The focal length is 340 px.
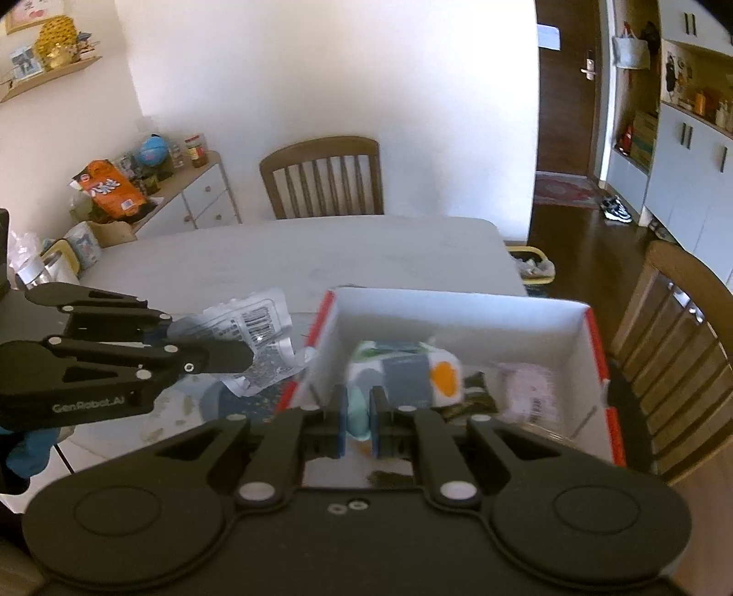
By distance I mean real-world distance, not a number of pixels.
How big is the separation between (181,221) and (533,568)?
1295 mm

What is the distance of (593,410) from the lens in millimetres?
245

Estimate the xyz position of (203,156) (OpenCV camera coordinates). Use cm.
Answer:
(-65.5, -66.0, 122.2)

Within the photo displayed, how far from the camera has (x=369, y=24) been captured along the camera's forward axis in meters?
0.85

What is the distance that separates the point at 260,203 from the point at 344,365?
4.024ft

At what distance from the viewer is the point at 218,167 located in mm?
1274

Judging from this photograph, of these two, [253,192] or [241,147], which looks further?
[253,192]

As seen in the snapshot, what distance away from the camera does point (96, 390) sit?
0.325 feet

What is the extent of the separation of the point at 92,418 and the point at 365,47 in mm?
1266

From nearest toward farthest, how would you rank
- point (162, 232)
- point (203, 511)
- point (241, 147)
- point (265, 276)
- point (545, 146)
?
point (203, 511), point (265, 276), point (162, 232), point (241, 147), point (545, 146)

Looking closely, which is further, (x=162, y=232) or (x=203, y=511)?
(x=162, y=232)

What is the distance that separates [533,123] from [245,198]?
1.24 meters

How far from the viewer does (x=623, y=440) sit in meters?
0.54

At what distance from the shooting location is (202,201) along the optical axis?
119.6cm

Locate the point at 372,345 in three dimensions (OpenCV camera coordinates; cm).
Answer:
(1.3, 3.2, 32.9)

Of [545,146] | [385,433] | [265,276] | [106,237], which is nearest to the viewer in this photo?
[385,433]

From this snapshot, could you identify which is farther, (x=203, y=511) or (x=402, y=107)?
(x=402, y=107)

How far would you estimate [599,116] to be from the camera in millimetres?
1966

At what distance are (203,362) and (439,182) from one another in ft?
4.18

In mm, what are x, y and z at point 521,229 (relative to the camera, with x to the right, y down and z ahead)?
(693, -359, 1315)

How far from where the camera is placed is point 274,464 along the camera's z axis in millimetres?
65

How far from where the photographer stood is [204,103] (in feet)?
3.62

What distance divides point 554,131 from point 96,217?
312.4 centimetres
